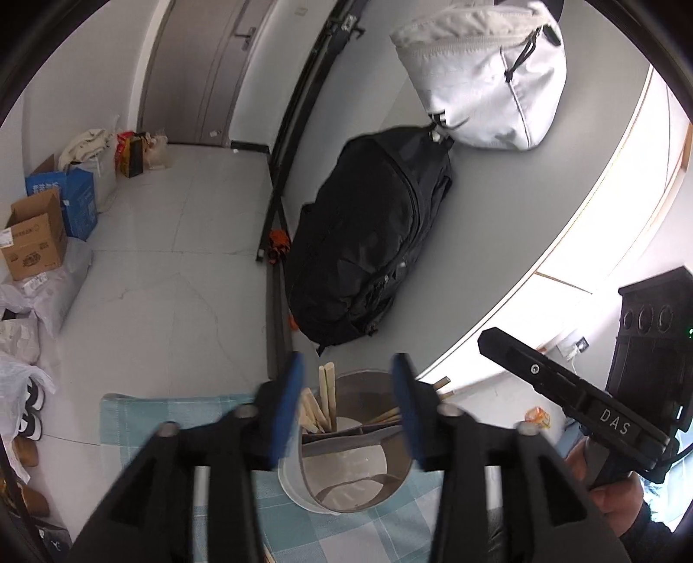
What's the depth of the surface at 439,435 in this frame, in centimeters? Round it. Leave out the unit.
7
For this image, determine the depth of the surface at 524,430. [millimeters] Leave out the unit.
60
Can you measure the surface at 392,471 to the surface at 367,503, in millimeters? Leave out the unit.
41
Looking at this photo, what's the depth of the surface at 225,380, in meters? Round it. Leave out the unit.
0.71
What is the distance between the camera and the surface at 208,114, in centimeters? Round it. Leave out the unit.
158
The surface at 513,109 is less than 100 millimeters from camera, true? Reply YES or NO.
NO.
